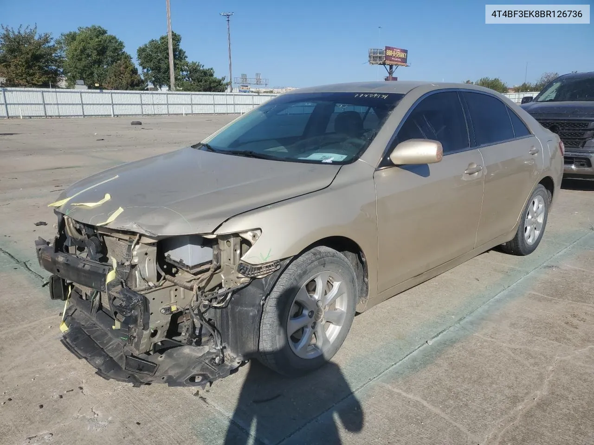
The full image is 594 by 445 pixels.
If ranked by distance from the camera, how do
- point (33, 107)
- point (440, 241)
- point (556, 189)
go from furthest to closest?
point (33, 107) > point (556, 189) > point (440, 241)

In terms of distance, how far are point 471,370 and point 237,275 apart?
5.48 ft

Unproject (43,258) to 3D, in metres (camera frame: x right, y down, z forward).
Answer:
(-1.62, 0.23, 3.05)

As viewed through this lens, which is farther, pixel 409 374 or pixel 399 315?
pixel 399 315

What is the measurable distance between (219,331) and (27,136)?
62.5 ft

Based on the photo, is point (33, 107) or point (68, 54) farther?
point (68, 54)

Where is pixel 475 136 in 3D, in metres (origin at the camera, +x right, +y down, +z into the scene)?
(1.51, -0.73, 4.04)

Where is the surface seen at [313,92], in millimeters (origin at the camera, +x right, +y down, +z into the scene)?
(148, -1138, 4156)

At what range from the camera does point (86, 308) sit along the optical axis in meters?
2.99

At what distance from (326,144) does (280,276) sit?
1.20 meters

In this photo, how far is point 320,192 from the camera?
112 inches

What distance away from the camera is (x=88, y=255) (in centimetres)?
289

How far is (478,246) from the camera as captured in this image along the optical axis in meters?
4.20

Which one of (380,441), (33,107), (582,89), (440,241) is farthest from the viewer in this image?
(33,107)

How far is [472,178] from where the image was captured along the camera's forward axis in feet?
12.6

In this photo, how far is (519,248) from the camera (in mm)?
4957

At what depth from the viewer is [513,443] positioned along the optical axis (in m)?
2.43

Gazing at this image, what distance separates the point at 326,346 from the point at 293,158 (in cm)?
129

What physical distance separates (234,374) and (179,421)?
505mm

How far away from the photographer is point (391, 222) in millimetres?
3205

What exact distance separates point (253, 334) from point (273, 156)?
1.36 m

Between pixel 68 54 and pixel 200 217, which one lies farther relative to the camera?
pixel 68 54

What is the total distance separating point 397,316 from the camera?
3797 mm
